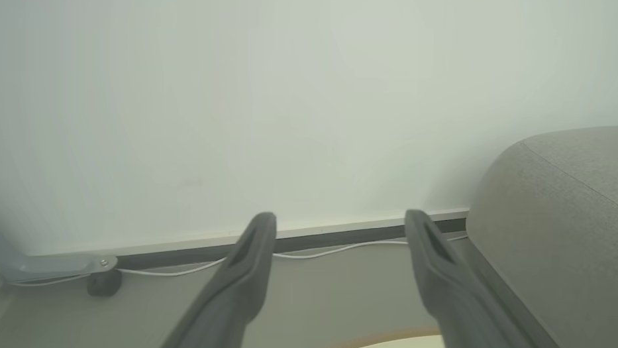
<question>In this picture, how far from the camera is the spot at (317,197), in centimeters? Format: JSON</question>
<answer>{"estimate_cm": 74.8}</answer>
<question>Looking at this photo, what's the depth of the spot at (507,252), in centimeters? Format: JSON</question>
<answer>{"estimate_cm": 53.8}</answer>
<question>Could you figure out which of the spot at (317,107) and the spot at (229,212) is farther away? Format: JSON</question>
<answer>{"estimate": "spot at (229,212)"}</answer>
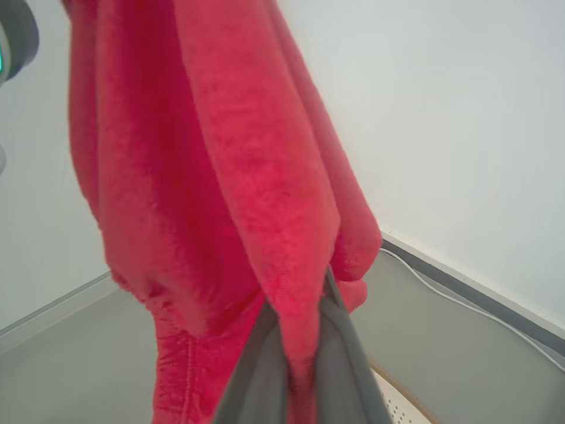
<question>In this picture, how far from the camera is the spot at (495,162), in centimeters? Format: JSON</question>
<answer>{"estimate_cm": 50.6}</answer>
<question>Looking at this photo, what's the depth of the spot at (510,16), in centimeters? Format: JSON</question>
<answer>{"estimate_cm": 41.1}</answer>
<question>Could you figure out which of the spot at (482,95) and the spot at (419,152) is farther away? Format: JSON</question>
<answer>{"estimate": "spot at (419,152)"}</answer>
